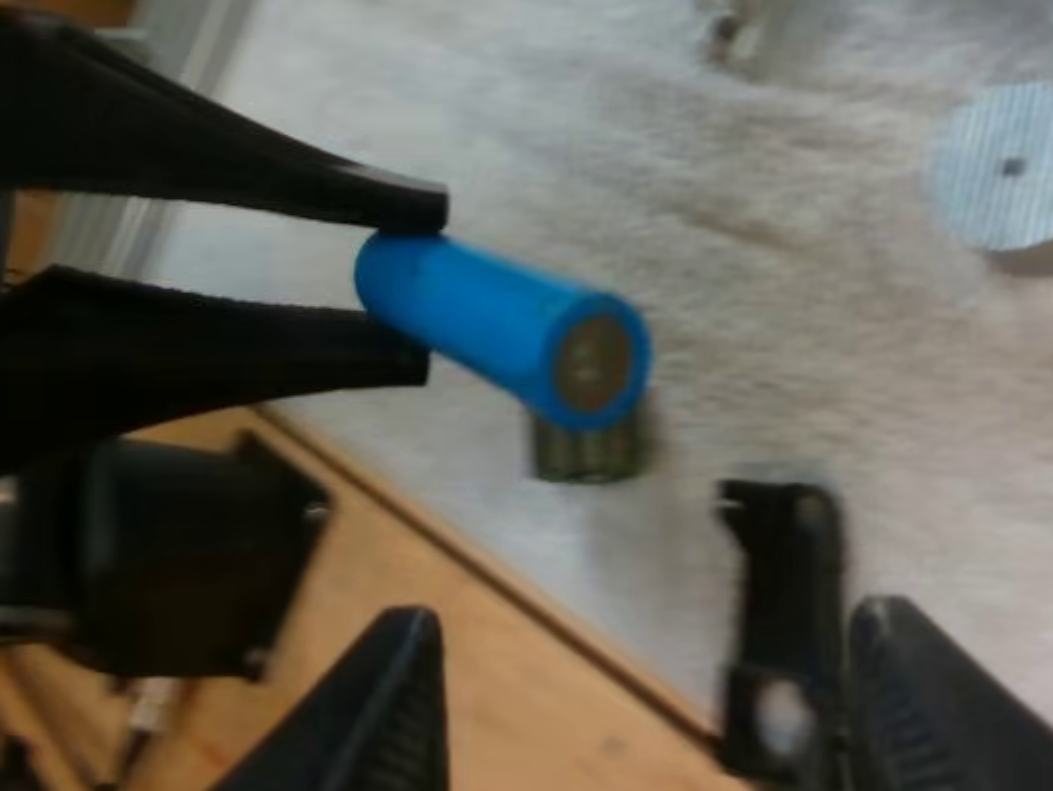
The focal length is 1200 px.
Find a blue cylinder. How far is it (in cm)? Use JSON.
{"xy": [558, 343], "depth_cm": 15.3}
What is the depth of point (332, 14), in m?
0.604
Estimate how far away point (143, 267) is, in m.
0.666
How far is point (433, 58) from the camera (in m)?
0.549
